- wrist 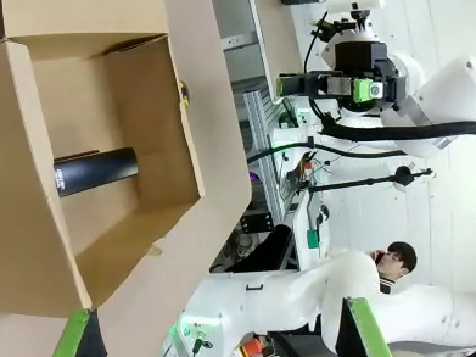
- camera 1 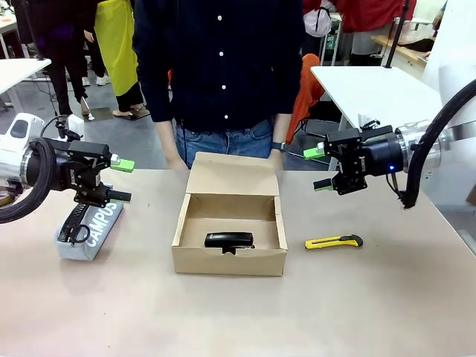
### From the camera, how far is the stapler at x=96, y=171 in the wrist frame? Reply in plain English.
Looking through the camera, the stapler at x=96, y=171 in the wrist frame is about 0.356 m away.

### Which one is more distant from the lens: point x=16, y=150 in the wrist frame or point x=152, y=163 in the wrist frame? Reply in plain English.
Of the pair point x=16, y=150 in the wrist frame and point x=152, y=163 in the wrist frame, the one farther out is point x=152, y=163 in the wrist frame.

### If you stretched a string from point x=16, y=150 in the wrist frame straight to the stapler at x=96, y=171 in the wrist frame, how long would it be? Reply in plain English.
The straight-line distance between point x=16, y=150 in the wrist frame and the stapler at x=96, y=171 in the wrist frame is 0.120 m.

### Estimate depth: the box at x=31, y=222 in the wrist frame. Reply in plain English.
The camera is separated from the box at x=31, y=222 in the wrist frame by 0.250 m.

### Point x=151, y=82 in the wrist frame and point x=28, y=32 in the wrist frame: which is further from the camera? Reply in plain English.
Of point x=151, y=82 in the wrist frame and point x=28, y=32 in the wrist frame, the more distant from the viewpoint is point x=151, y=82 in the wrist frame.

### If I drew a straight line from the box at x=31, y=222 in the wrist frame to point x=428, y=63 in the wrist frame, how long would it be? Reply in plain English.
The actual distance between the box at x=31, y=222 in the wrist frame and point x=428, y=63 in the wrist frame is close to 3.096 m.

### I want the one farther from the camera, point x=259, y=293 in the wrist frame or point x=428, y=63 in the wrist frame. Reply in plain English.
Measured from the camera, the farther of point x=259, y=293 in the wrist frame and point x=428, y=63 in the wrist frame is point x=428, y=63 in the wrist frame.

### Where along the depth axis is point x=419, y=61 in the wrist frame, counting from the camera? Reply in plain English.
The z-distance from the camera to point x=419, y=61 in the wrist frame is 2.852 m.

